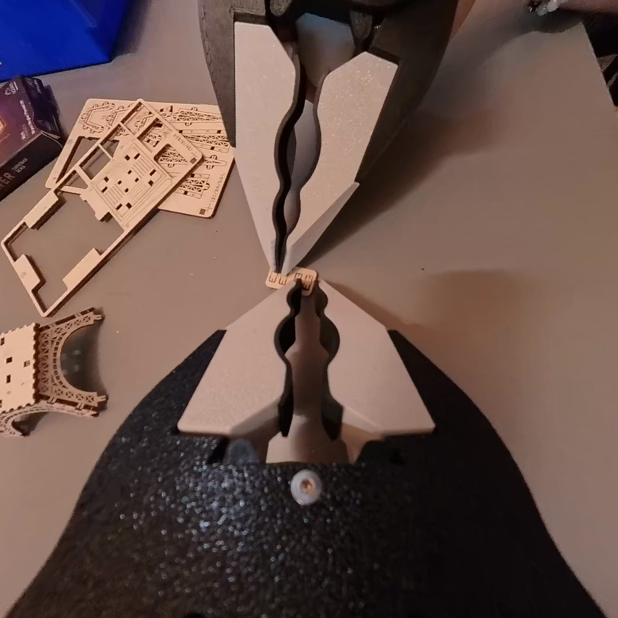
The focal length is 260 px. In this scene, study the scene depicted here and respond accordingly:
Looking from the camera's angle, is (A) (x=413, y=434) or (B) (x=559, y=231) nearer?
(A) (x=413, y=434)

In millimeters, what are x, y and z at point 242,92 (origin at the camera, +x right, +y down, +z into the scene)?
(-27, -89, 106)

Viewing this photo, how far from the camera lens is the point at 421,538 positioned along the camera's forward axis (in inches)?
1.72

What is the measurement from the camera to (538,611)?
0.037 m

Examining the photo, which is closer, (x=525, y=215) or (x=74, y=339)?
(x=525, y=215)

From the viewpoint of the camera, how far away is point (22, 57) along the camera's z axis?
9.46 inches

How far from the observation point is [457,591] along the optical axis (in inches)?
1.52

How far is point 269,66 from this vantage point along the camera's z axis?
0.101 m

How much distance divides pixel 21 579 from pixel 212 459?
0.214 meters

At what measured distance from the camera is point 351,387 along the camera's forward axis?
0.247 ft

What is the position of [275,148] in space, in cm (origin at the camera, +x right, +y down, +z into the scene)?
(-1.5, -7.1, 11.4)

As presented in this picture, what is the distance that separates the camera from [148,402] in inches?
2.76

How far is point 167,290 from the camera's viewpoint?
175mm

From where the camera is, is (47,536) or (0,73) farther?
(0,73)

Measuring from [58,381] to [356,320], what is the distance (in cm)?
17.8

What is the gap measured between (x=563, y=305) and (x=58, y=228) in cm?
34.3

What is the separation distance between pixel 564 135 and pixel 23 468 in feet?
1.260

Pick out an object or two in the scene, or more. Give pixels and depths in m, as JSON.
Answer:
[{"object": "dark box", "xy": [23, 123], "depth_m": 0.217}, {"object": "blue box", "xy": [57, 30], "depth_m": 0.216}, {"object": "grey table", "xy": [468, 200], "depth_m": 0.148}]
